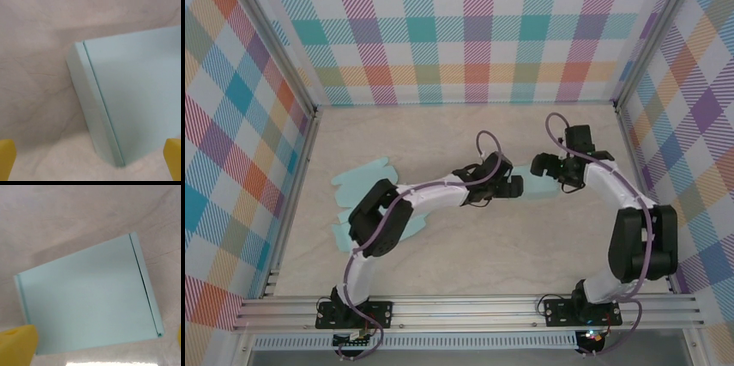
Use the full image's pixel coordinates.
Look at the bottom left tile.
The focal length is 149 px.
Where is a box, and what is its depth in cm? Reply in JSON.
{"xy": [87, 298], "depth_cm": 15.5}
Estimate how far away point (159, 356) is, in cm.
17.3
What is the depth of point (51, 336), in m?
0.168
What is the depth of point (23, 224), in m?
0.230
